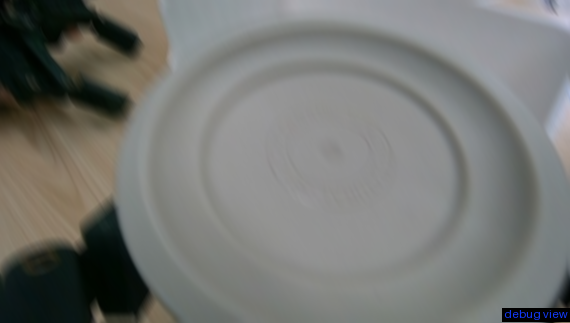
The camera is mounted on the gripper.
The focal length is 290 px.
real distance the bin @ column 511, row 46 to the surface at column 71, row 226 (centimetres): 31
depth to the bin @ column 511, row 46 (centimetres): 19
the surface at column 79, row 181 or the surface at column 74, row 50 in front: surface at column 79, row 181
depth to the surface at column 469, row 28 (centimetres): 19
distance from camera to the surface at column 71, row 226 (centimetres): 20
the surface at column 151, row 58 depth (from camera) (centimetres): 31
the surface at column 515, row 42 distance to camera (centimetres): 18
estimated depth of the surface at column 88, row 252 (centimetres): 6
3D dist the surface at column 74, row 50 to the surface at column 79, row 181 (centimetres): 19
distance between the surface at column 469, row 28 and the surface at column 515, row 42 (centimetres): 3
